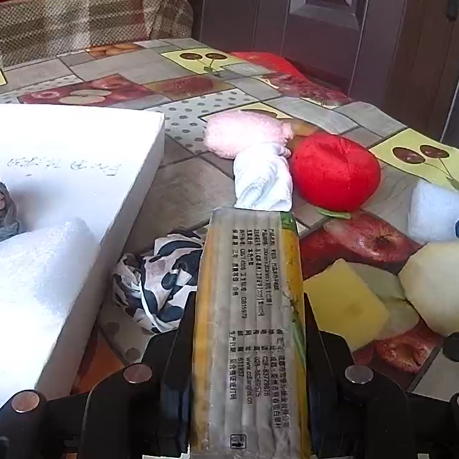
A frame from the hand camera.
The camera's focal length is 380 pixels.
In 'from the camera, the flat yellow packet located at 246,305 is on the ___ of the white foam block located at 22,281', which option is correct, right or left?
Right
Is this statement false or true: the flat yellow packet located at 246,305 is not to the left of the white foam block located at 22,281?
True
